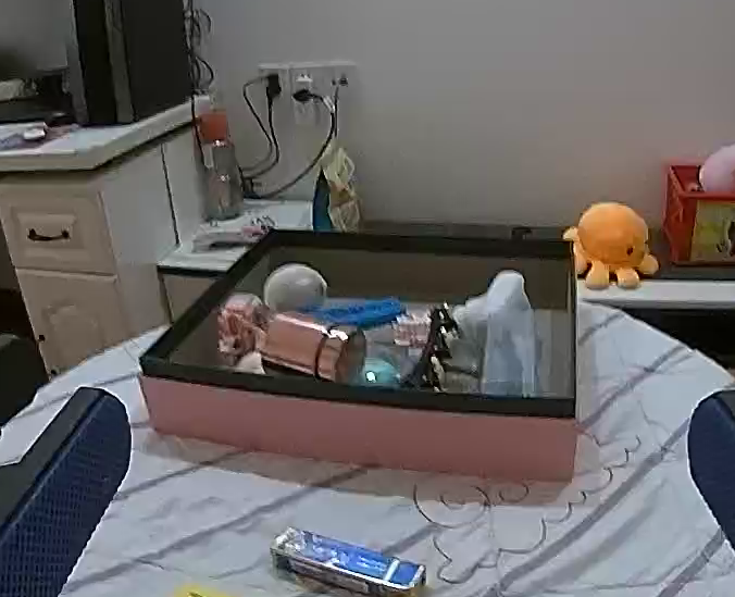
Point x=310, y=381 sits 39 cm from the camera.
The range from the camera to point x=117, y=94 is 130 cm.
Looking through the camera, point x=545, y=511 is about 35 cm away.
